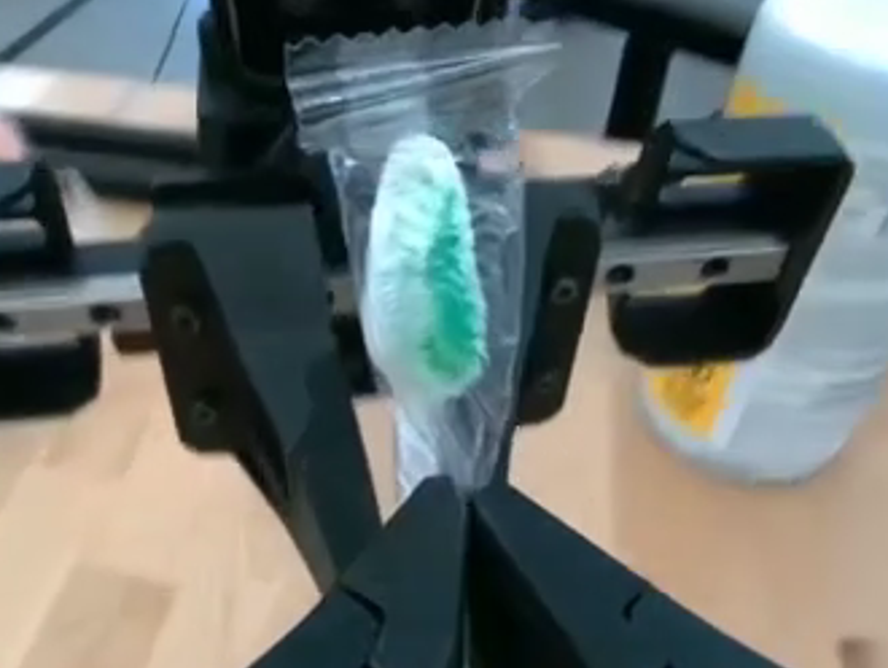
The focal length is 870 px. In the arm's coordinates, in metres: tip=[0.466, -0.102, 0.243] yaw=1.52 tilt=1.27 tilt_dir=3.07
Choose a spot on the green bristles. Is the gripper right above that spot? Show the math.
Green bristles: at (442, 294)
Spot straight below the gripper: below the picture
Gap right in the picture ≈ -0.004 m
Gap up in the picture ≈ 0.013 m
Picture right, in the arm's axes = (cos(yaw), sin(yaw)) = (cos(1.52), sin(1.52)) = (0.051, 0.999)
Picture up, in the arm's axes = (-sin(yaw), cos(yaw)) = (-0.999, 0.051)
Move = gap right × picture right + gap up × picture up = -0.004 × (0.051, 0.999) + 0.013 × (-0.999, 0.051) = (-0.013, -0.003) m
Goal = tip + move = (0.466, -0.102) + (-0.013, -0.003) = (0.453, -0.105) m
Length of the move = √((-0.013)² + (-0.003)²) = 0.013 m
Lined up (within 0.02 m)? 0.013 < 0.02, so yes
